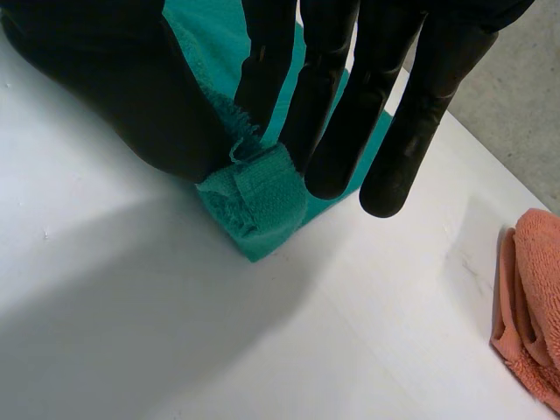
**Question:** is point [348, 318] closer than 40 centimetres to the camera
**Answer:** Yes

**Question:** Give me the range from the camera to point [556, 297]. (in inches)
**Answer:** It's about 9.3 inches away.

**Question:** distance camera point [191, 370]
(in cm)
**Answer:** 13.3 centimetres, roughly.

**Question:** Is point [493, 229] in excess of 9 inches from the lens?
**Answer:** Yes

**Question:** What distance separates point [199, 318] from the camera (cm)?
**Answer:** Looks like 14.8 centimetres.

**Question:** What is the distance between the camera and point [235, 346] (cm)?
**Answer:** The camera is 14.9 centimetres from point [235, 346].

